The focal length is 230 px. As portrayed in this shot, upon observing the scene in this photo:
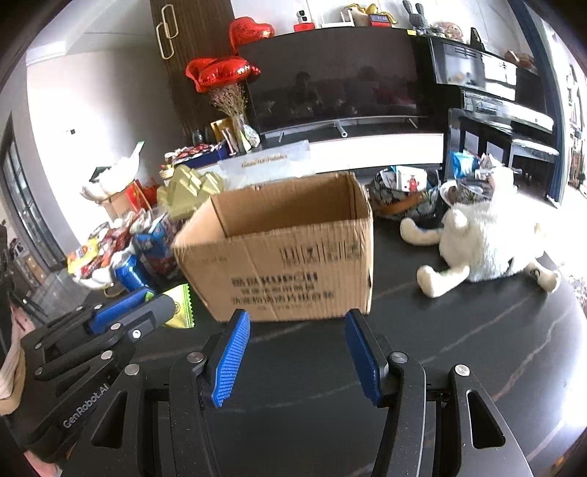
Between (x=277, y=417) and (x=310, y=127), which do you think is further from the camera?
(x=310, y=127)

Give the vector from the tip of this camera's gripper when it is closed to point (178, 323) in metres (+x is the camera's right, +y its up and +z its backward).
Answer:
(-0.083, -0.013, -0.007)

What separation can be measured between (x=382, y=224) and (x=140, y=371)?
18.09 inches

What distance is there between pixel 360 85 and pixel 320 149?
1.961 feet

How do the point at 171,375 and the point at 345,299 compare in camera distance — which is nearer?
the point at 171,375

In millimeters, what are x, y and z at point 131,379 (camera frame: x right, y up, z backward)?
(-59, -45, -54)

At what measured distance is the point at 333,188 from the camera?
1.081 ft

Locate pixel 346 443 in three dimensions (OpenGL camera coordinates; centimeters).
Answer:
(5.3, -20.3, -17.3)

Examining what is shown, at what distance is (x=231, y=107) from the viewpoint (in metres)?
1.261

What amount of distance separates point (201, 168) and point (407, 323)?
1465mm

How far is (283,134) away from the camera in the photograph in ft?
4.766

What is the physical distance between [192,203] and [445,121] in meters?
1.502

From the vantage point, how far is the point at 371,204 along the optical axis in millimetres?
483

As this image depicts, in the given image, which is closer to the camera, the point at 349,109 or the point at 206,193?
the point at 206,193

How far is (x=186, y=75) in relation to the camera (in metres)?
1.088

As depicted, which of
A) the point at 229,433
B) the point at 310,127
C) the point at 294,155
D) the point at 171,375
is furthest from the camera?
the point at 310,127

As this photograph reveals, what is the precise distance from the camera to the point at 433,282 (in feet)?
0.884

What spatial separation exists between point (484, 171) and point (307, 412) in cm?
56.1

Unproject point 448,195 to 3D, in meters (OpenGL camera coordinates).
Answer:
(0.377, 0.143, -0.458)

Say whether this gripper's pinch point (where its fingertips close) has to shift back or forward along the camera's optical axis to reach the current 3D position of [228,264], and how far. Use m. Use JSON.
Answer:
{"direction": "forward", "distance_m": 0.116}

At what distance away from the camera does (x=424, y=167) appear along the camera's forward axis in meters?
1.243

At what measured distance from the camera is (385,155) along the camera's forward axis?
4.016ft

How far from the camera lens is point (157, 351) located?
30.4 centimetres

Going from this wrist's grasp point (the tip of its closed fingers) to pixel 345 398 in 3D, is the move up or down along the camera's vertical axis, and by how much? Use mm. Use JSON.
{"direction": "down", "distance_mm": 130}

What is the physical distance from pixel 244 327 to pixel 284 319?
0.208 meters

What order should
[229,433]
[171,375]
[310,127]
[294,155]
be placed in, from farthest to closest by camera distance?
[310,127] → [294,155] → [229,433] → [171,375]

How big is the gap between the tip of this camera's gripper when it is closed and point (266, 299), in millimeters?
158
